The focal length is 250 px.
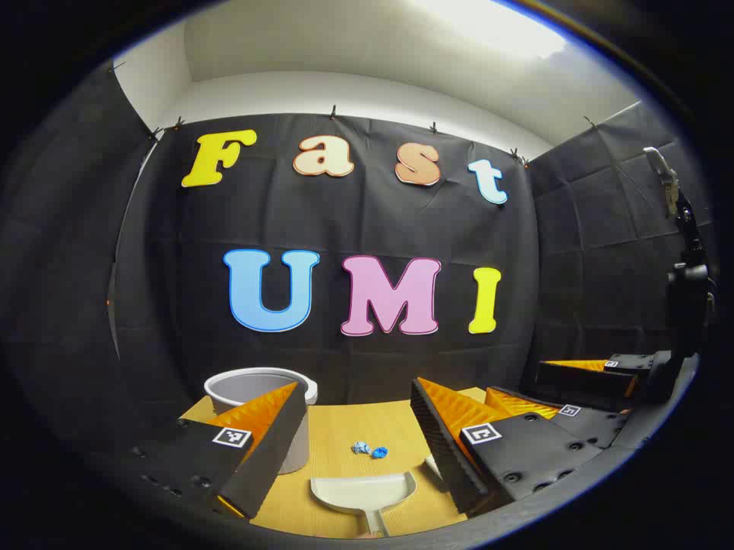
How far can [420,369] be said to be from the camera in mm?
808

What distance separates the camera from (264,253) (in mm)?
724

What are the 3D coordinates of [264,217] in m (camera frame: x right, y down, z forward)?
(-0.331, -0.216, 0.729)

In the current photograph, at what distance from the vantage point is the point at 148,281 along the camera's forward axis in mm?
603

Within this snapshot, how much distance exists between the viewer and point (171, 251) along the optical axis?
2.164ft

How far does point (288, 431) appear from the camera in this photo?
9.5cm

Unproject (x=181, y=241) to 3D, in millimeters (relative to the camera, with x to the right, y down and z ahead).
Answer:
(-647, -138, 672)

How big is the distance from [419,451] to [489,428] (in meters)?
0.565

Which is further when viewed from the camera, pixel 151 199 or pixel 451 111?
pixel 451 111

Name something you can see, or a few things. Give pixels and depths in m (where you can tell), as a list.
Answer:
- black stand [686, 290]
- wooden desktop [338, 424]: 0.597 m
- grey garbage bin [261, 389]
- broom [431, 466]
- white dustpan [365, 492]

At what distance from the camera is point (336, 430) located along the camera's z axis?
559 millimetres

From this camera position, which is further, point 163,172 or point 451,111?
point 451,111

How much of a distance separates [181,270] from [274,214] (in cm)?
40.1

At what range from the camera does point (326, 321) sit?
0.761m

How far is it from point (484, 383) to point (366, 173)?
41.32 inches

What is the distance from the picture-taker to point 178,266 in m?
0.666

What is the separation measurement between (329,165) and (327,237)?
11.68 inches
